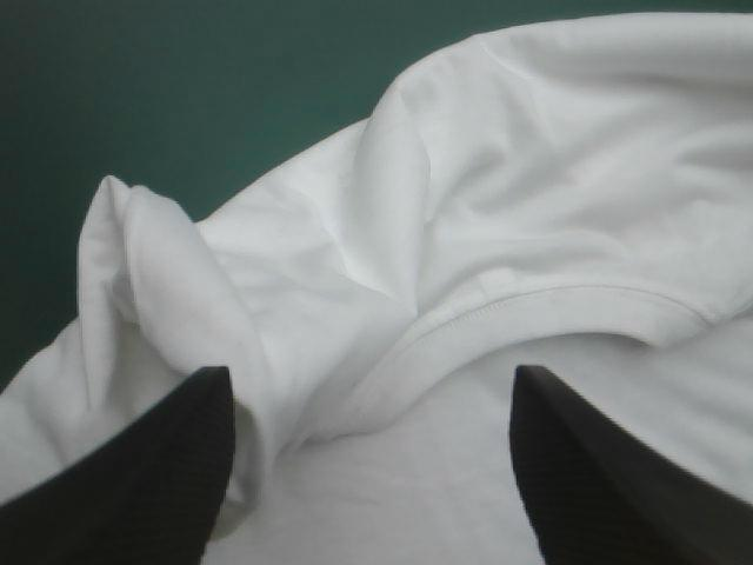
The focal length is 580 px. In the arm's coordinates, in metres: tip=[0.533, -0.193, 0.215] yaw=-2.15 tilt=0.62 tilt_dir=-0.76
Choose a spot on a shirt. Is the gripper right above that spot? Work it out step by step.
Shirt: pixel (494, 236)
Where the gripper would land: (340, 403)
Offset right in the image ~ 0.071 m
Offset up in the image ~ 0.072 m
Image right, in the arm's axes = (cos(yaw), sin(yaw)) = (cos(-2.15), sin(-2.15)) = (-0.547, -0.837)
Image up, in the arm's axes = (-sin(yaw), cos(yaw)) = (0.837, -0.547)
Move = offset right * image right + offset up * image up = 0.071 * (-0.547, -0.837) + 0.072 * (0.837, -0.547) = (0.021, -0.099) m
New position = tip + move = (0.533, -0.193) + (0.021, -0.099) = (0.554, -0.292) m
Distance to move = sqrt(0.021**2 + (-0.099)**2) = 0.101 m
Lined up (within 0.02 m)? 0.101 >= 0.02, so no
